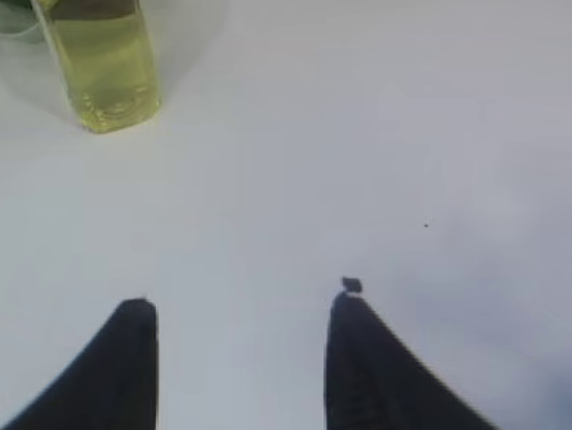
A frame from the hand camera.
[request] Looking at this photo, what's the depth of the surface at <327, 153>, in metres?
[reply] I'd say 0.484 m.
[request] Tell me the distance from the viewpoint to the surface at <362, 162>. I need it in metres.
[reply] Around 0.481 m.
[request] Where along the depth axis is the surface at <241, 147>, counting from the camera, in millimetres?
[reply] It's about 486 mm away.
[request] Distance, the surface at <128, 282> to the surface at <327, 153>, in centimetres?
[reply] Best guess: 15.4 cm.
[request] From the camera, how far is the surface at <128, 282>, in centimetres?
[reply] About 43.6 cm.
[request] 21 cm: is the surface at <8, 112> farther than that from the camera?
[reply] yep
